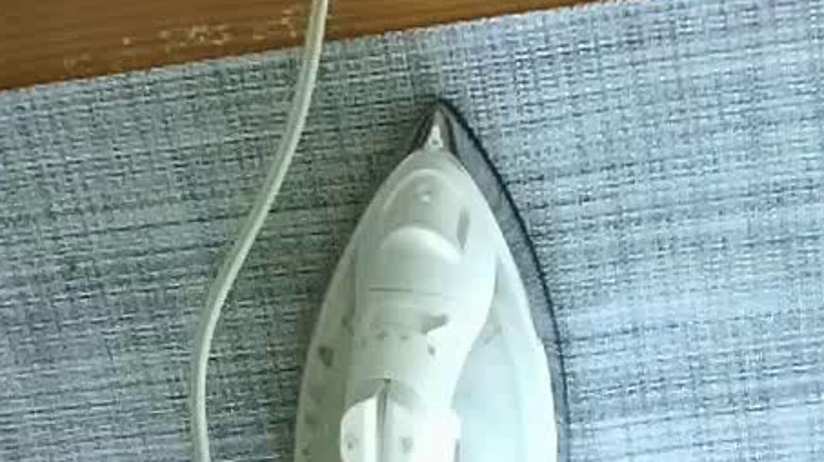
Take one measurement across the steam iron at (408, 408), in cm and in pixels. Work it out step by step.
Real size ≈ 10.6 cm
Edge pixels: (298, 403), (560, 415)
Size in pixels = √((560 - 298)² + (415 - 403)²) = 262 px
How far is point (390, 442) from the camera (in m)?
0.442
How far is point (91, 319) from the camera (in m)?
0.581
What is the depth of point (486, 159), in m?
0.528
